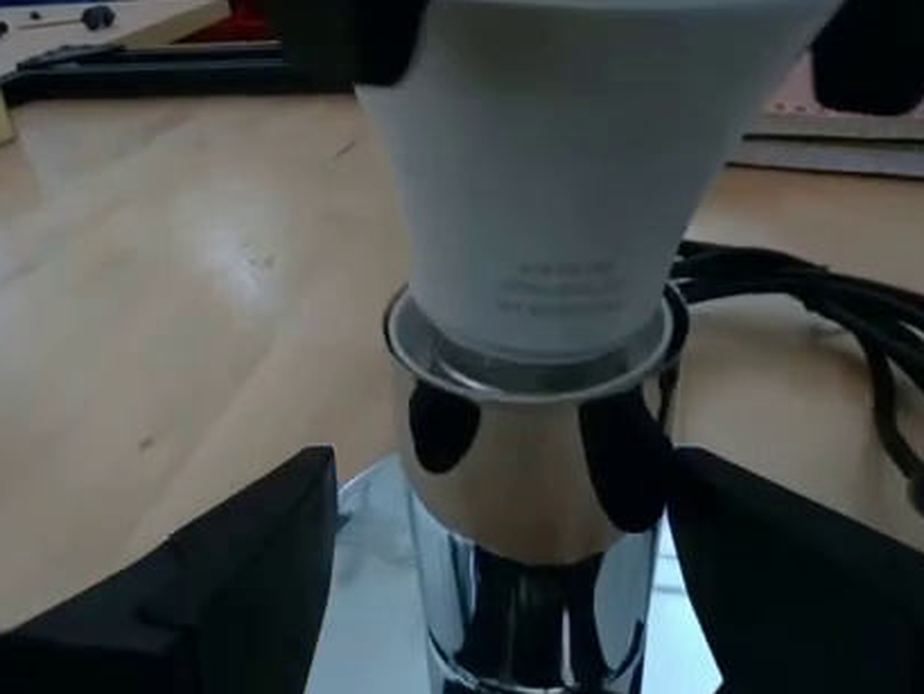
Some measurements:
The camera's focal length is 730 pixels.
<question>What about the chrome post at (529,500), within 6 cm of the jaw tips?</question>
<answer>Yes.</answer>
